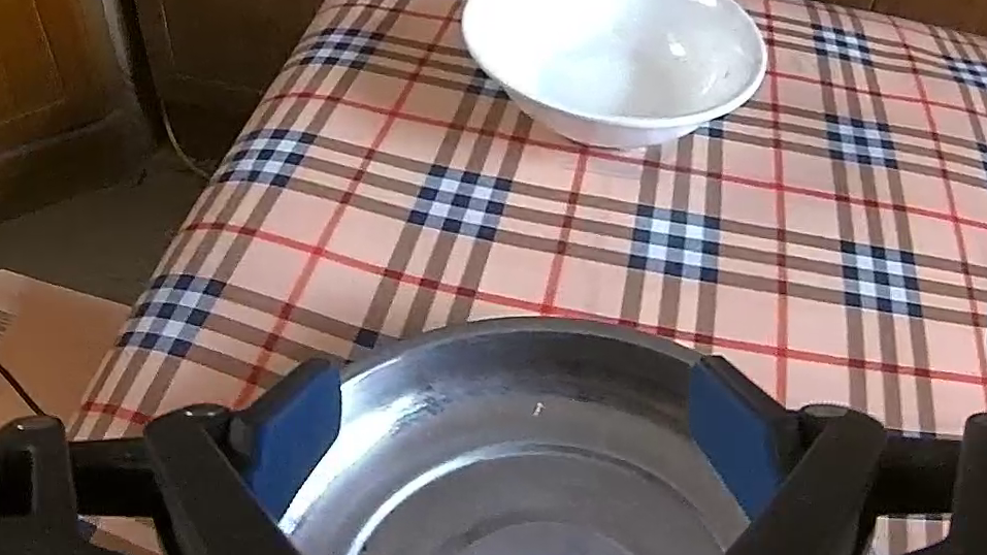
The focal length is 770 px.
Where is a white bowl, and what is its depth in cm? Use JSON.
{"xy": [616, 52], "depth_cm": 42.0}
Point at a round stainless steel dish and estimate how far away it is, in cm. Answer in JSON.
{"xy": [496, 453], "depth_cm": 26.1}
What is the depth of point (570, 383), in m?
0.269
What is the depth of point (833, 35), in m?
0.476
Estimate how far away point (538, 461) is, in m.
0.260
